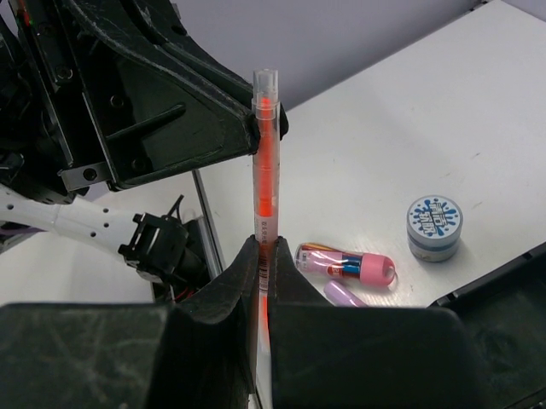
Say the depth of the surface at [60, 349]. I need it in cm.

The surface at [60, 349] sits about 3cm away.

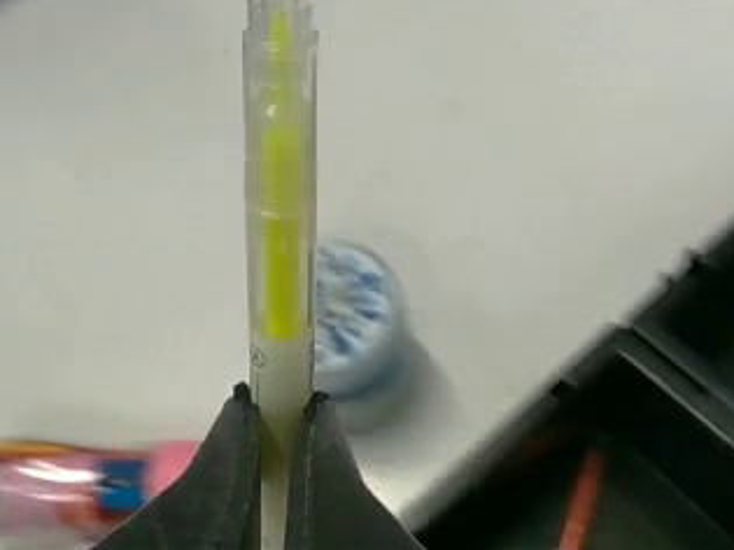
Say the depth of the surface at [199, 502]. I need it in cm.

The surface at [199, 502] sits about 10cm away.

